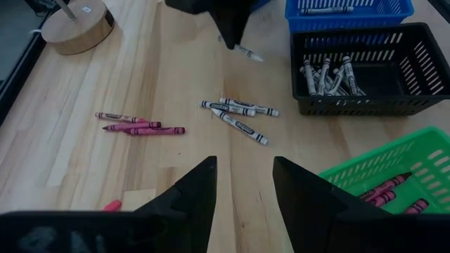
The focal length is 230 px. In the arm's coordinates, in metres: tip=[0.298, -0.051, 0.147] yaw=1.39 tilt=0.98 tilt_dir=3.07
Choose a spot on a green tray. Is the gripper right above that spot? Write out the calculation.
Green tray: pixel (416, 153)
Spot straight below the gripper: (260, 232)
Error right in the image ≈ 0.156 m
Error up in the image ≈ 0.059 m
Image right, in the arm's axes = (cos(yaw), sin(yaw)) = (cos(1.39), sin(1.39)) = (0.180, 0.984)
Image up, in the arm's axes = (-sin(yaw), cos(yaw)) = (-0.984, 0.180)
Move = error right · image right + error up · image up = 0.156 · (0.180, 0.984) + 0.059 · (-0.984, 0.180) = (-0.030, 0.164) m
New position = tip + move = (0.298, -0.051) + (-0.030, 0.164) = (0.268, 0.113) m
Length of the move = √((-0.030)² + 0.164²) = 0.167 m
Lined up (within 0.02 m)? 0.167 ≥ 0.02, so no
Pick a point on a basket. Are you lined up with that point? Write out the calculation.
Basket: pixel (304, 23)
Spot straight below the gripper: (260, 232)
Error right in the image ≈ 0.082 m
Error up in the image ≈ 0.250 m
Image right, in the arm's axes = (cos(yaw), sin(yaw)) = (cos(1.39), sin(1.39)) = (0.180, 0.984)
Image up, in the arm's axes = (-sin(yaw), cos(yaw)) = (-0.984, 0.180)
Move = error right · image right + error up · image up = 0.082 · (0.180, 0.984) + 0.250 · (-0.984, 0.180) = (-0.231, 0.126) m
New position = tip + move = (0.298, -0.051) + (-0.231, 0.126) = (0.067, 0.075) m
Length of the move = √((-0.231)² + 0.126²) = 0.263 m
Lined up (within 0.02 m)? 0.263 ≥ 0.02, so no
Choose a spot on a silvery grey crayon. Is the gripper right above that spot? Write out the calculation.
Silvery grey crayon: pixel (228, 119)
Spot straight below the gripper: (260, 232)
Error right in the image ≈ -0.030 m
Error up in the image ≈ 0.136 m
Image right, in the arm's axes = (cos(yaw), sin(yaw)) = (cos(1.39), sin(1.39)) = (0.180, 0.984)
Image up, in the arm's axes = (-sin(yaw), cos(yaw)) = (-0.984, 0.180)
Move = error right · image right + error up · image up = -0.030 · (0.180, 0.984) + 0.136 · (-0.984, 0.180) = (-0.139, -0.005) m
New position = tip + move = (0.298, -0.051) + (-0.139, -0.005) = (0.159, -0.056) m
Length of the move = √((-0.139)² + (-0.005)²) = 0.139 m
Lined up (within 0.02 m)? 0.139 ≥ 0.02, so no
